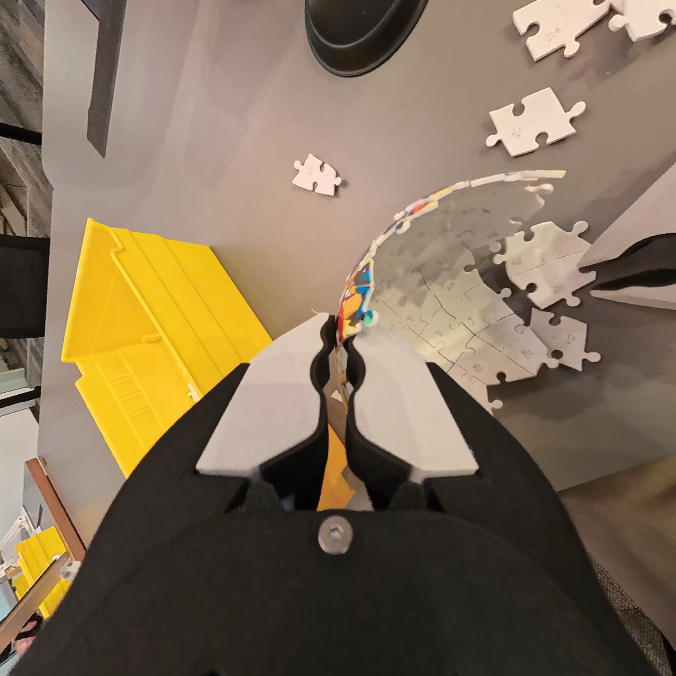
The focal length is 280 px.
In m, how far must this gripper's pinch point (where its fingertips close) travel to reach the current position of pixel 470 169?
0.123

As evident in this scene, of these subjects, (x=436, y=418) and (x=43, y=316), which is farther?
(x=43, y=316)

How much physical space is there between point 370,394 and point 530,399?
15.2 cm

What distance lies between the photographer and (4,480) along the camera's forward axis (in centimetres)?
334.4

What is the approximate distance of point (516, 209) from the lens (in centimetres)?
12.8

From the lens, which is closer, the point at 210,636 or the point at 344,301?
the point at 210,636

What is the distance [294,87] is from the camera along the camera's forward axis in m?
0.216

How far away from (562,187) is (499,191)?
0.067 metres

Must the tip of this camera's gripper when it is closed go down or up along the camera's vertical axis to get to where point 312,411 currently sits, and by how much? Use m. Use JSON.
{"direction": "down", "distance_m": 0.030}

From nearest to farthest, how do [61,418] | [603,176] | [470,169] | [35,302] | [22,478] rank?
[603,176] < [470,169] < [61,418] < [35,302] < [22,478]

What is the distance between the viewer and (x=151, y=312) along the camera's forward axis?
0.669 ft

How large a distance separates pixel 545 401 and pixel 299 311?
197mm

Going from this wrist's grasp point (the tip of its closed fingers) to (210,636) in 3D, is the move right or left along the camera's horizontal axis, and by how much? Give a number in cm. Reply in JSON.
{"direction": "left", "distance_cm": 1.8}

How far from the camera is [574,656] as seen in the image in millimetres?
37

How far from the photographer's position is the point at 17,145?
2223 millimetres

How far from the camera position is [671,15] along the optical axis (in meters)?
0.118

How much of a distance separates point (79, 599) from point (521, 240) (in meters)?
0.209

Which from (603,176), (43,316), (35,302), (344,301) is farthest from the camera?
(43,316)

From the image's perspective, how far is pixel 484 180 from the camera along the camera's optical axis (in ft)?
0.344

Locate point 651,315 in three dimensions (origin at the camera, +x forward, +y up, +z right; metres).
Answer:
(0.144, 0.011, 0.159)

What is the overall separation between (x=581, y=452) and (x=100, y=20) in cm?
60.6

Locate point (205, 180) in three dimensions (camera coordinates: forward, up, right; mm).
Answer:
(287, 160, -134)

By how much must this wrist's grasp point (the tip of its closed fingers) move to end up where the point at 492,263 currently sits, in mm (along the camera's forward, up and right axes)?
(27, 35, 92)

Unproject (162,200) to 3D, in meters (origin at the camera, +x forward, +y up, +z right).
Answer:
(0.332, 0.161, -0.205)

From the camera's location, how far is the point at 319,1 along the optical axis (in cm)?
18.0

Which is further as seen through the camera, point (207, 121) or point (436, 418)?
point (207, 121)

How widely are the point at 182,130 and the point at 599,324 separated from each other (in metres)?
0.388
